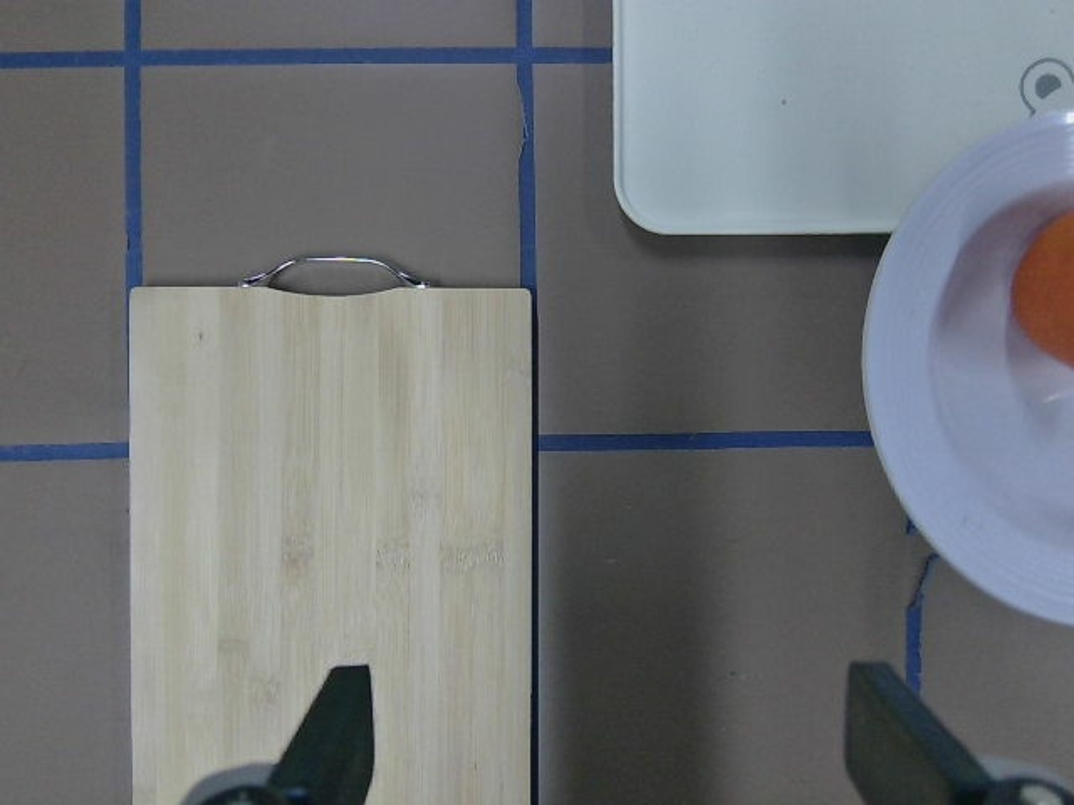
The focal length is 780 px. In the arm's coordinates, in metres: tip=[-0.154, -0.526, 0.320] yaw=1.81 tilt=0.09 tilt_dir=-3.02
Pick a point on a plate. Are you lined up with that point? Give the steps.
Plate: at (967, 403)
Spot straight below the gripper: (556, 491)
Error right in the image: about 0.217 m
Error up in the image: about 0.053 m
Image right, in the arm's axes = (cos(yaw), sin(yaw)) = (cos(1.81), sin(1.81)) = (-0.237, 0.972)
Image up, in the arm's axes = (-sin(yaw), cos(yaw)) = (-0.972, -0.237)
Move = error right * image right + error up * image up = 0.217 * (-0.237, 0.972) + 0.053 * (-0.972, -0.237) = (-0.103, 0.198) m
Target = tip + move = (-0.154, -0.526) + (-0.103, 0.198) = (-0.257, -0.328) m
Length of the move = sqrt((-0.103)^2 + 0.198^2) = 0.223 m
Lined up (within 0.02 m)? 0.223 >= 0.02, so no
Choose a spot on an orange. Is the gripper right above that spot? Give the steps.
Orange: at (1042, 292)
Spot straight below the gripper: (556, 491)
Error right in the image: about 0.235 m
Error up in the image: about 0.107 m
Image right, in the arm's axes = (cos(yaw), sin(yaw)) = (cos(1.81), sin(1.81)) = (-0.237, 0.972)
Image up, in the arm's axes = (-sin(yaw), cos(yaw)) = (-0.972, -0.237)
Move = error right * image right + error up * image up = 0.235 * (-0.237, 0.972) + 0.107 * (-0.972, -0.237) = (-0.160, 0.203) m
Target = tip + move = (-0.154, -0.526) + (-0.160, 0.203) = (-0.314, -0.323) m
Length of the move = sqrt((-0.160)^2 + 0.203^2) = 0.258 m
Lined up (within 0.02 m)? 0.258 >= 0.02, so no
